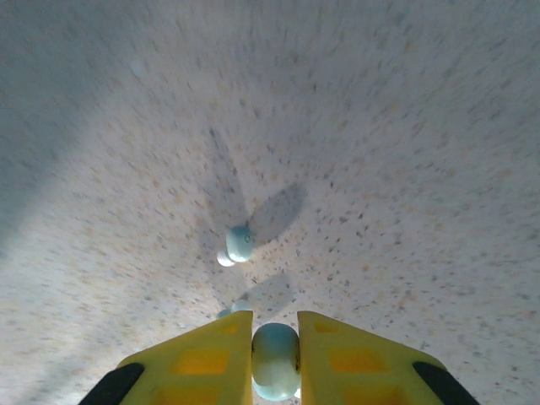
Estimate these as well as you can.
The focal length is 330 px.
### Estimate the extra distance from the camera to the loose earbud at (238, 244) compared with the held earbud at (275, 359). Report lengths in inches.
I'd say 4.2 in.

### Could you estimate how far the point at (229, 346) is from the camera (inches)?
I'd say 2.8 in.

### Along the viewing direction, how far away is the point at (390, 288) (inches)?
Roughly 7.2 in.

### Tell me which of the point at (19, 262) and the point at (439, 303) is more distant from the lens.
The point at (19, 262), it's more distant.

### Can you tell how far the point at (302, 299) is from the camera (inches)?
That's 7.7 in.

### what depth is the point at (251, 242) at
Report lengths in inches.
That's 7.7 in.

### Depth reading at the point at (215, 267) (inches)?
The camera is 8.3 in from the point at (215, 267).

